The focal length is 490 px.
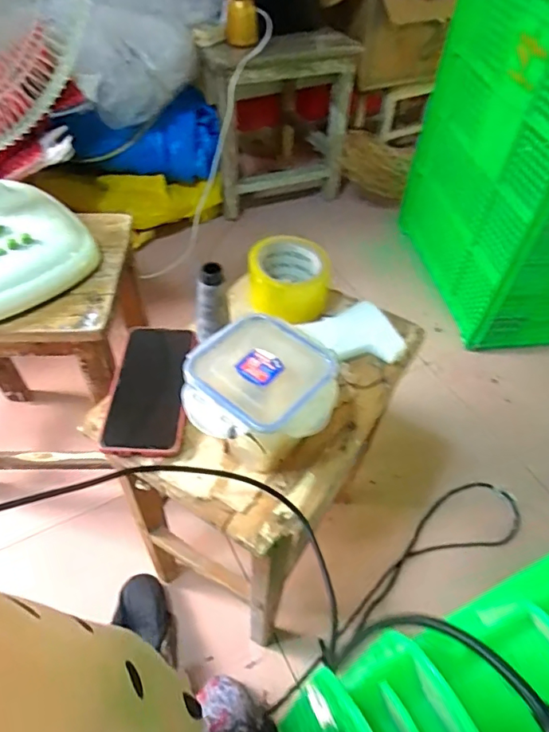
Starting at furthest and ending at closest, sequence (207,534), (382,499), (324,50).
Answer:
(324,50) > (382,499) > (207,534)

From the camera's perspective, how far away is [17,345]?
600 millimetres

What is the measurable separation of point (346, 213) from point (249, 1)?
61.8 centimetres

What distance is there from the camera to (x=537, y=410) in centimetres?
110.6

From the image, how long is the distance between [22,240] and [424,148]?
1.132 meters

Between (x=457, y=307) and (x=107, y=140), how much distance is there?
3.260ft

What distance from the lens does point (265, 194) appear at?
1515 millimetres

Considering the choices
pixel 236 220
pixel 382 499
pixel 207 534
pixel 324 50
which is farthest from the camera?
pixel 236 220

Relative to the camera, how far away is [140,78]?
117.0cm

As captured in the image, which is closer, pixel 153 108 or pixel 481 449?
pixel 481 449

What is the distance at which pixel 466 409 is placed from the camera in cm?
111.1

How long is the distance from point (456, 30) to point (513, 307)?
650mm

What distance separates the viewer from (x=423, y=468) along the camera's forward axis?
1.009 metres

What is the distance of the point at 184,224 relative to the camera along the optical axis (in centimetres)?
147.0

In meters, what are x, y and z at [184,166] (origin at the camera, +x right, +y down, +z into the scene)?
(-0.256, -0.567, 1.381)

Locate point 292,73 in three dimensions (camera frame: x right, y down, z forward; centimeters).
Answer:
(4.4, -74.4, 124.2)

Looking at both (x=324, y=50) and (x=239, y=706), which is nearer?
(x=239, y=706)

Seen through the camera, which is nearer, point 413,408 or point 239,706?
point 239,706

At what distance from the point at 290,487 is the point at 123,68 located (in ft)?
3.672

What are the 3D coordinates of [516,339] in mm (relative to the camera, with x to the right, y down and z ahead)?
(589, -64, 1202)

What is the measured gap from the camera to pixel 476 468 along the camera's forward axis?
3.296 ft

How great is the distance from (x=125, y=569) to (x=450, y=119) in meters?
1.239

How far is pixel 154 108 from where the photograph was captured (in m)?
1.243
